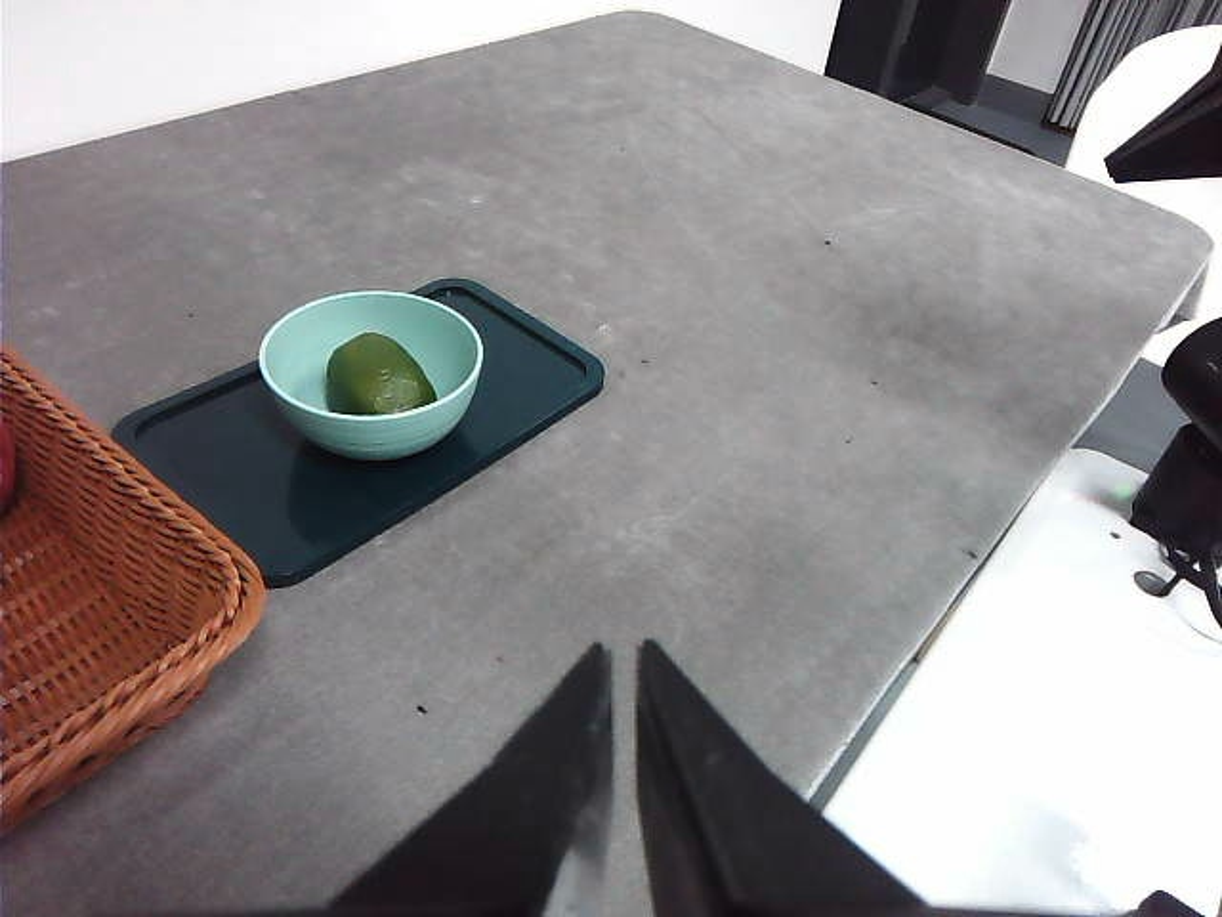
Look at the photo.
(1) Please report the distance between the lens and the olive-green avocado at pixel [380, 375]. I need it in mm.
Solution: Approximately 494mm.
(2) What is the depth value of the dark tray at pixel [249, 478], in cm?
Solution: Approximately 48.8cm.
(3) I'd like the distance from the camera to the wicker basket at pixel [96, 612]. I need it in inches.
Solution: Approximately 15.9in.
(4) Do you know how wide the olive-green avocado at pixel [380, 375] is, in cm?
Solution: Approximately 5.4cm.
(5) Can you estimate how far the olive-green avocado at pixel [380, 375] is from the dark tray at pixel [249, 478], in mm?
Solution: Approximately 93mm.
